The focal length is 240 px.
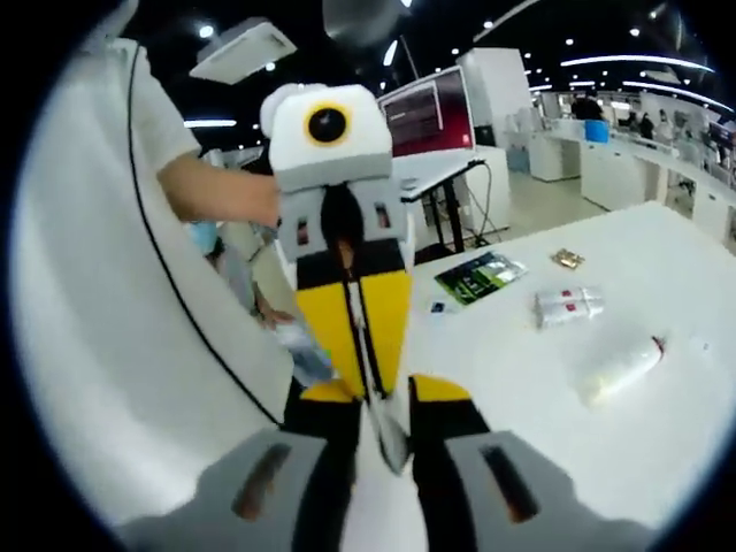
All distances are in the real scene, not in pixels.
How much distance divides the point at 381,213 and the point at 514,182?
3850mm

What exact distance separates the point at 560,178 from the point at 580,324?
3.837 meters

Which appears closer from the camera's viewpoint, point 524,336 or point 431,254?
point 524,336

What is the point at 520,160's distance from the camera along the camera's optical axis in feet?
11.125

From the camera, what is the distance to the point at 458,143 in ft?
1.696

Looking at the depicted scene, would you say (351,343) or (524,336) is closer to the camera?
(351,343)

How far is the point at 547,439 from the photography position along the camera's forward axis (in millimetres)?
161

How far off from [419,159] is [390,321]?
2.006 ft

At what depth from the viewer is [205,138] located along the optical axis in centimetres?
330.7

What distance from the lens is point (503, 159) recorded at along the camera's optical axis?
1686 mm

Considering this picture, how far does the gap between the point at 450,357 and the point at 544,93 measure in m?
5.502

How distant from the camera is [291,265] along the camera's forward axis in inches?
4.47

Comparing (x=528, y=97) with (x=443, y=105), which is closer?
(x=443, y=105)

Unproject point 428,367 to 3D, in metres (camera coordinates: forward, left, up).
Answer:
(0.304, -0.060, -0.133)

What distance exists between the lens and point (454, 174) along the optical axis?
468 mm

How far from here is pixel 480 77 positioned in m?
3.104

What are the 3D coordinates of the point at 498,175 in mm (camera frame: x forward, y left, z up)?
(1761, -965, 794)

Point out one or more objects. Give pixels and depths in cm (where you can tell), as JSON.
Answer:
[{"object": "white shirt", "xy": [105, 289]}, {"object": "white bottle", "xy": [621, 365]}, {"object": "green packet", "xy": [481, 273], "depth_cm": 44.1}]
